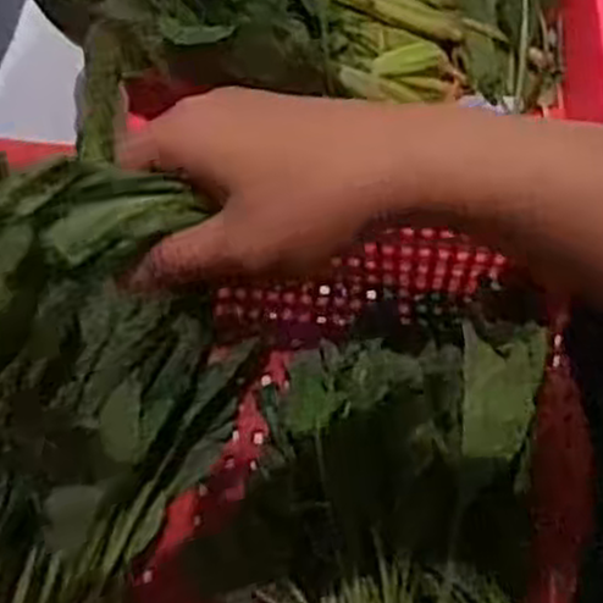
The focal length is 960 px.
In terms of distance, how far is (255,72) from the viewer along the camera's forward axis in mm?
672

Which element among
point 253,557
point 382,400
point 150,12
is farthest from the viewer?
point 253,557

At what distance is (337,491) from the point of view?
743 millimetres

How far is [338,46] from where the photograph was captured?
769mm

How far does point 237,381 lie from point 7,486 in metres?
0.211

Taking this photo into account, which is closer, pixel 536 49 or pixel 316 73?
pixel 316 73

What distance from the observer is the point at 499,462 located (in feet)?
2.248

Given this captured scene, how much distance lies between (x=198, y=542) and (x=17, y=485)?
171mm

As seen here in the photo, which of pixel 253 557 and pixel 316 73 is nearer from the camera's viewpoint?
pixel 316 73

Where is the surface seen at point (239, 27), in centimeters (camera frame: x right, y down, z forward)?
(-4.2, -18.9, 65.6)

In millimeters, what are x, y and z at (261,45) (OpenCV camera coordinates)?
(-28, -181, 673)

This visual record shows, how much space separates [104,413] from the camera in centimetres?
75.8

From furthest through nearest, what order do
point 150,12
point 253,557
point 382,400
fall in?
point 253,557
point 382,400
point 150,12

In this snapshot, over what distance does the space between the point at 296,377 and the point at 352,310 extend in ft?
0.315

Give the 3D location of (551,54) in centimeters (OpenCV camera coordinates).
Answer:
(22.6, -22.4, 84.4)

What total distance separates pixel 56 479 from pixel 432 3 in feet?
1.644

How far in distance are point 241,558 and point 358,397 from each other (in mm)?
186

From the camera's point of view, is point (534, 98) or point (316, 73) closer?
point (316, 73)

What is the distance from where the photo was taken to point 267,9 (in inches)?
26.86

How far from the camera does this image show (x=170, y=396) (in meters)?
0.783

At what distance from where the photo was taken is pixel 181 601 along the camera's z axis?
821 millimetres

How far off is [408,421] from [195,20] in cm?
32.5

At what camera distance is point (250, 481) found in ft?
2.714
